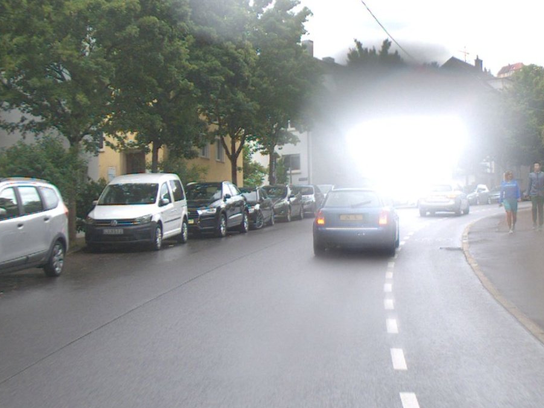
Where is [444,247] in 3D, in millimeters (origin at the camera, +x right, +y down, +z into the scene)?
(4020, 960, 22715)

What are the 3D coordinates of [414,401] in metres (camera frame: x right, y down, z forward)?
(1.03, 1.36, 7.06)

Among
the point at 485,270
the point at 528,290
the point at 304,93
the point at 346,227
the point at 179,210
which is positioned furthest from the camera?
the point at 304,93

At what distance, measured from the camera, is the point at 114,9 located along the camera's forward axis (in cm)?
2389

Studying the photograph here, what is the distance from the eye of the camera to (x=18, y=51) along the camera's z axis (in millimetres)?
23819

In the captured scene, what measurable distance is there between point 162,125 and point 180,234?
233 inches

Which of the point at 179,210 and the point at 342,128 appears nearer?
the point at 179,210

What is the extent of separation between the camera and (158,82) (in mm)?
29176

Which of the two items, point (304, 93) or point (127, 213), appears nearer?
point (127, 213)

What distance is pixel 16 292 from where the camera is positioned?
1445 cm

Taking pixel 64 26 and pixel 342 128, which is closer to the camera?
pixel 64 26

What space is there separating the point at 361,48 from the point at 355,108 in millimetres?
5182

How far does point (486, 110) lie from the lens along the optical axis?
256 ft

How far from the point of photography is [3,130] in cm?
2958

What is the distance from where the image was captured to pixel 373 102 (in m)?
62.6

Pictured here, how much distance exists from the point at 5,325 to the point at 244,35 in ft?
78.6

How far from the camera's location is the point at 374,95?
6347cm

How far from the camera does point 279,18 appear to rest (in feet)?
138

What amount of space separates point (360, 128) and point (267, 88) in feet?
80.4

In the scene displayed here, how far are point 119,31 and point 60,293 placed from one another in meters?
12.5

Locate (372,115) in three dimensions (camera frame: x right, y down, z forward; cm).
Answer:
(656, -547, 6316)

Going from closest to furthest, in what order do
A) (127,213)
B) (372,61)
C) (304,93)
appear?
(127,213) < (304,93) < (372,61)

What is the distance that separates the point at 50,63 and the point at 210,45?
8.62 meters
